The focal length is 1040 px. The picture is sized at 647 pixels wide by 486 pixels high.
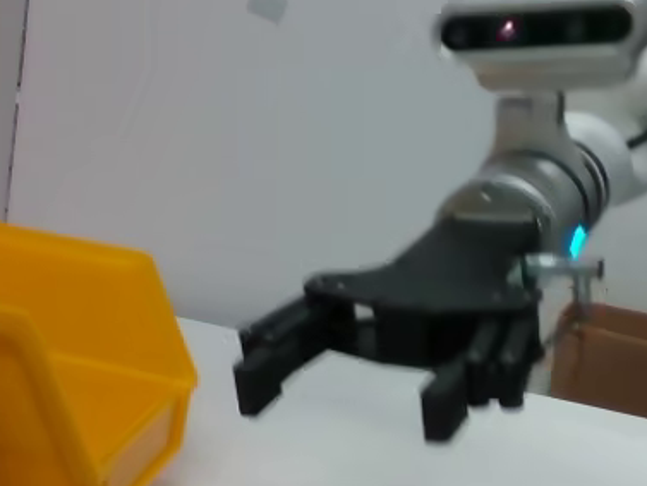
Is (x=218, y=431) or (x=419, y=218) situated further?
(x=419, y=218)

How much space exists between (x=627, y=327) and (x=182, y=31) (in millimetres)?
2175

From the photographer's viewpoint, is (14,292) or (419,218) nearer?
(14,292)

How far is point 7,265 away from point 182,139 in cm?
35.7

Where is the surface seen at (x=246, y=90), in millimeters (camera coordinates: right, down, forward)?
(-63, -125, 860)

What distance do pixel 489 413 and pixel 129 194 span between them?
35.6 centimetres

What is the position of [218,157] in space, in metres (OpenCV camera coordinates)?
(-0.087, -0.072, 0.873)

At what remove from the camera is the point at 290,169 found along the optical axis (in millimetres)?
865

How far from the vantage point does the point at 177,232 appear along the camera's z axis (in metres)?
0.89

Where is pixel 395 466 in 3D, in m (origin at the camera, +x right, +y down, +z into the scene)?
(0.043, 0.134, 0.625)

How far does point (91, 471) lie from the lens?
0.40 m

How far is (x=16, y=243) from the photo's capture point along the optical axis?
21.04 inches

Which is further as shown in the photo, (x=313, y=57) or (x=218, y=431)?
(x=313, y=57)

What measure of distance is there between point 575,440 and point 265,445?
9.17 inches

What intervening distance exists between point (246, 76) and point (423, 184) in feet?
0.56

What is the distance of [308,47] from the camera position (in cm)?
84.8

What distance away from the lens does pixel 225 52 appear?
2.814 ft

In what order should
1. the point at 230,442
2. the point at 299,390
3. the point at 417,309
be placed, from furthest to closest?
1. the point at 299,390
2. the point at 230,442
3. the point at 417,309

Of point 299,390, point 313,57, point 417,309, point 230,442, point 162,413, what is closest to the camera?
point 417,309

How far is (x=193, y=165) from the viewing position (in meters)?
0.88

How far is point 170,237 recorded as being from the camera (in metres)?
0.89

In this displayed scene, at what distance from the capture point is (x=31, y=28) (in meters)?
0.88

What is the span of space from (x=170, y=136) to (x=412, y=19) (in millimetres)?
221
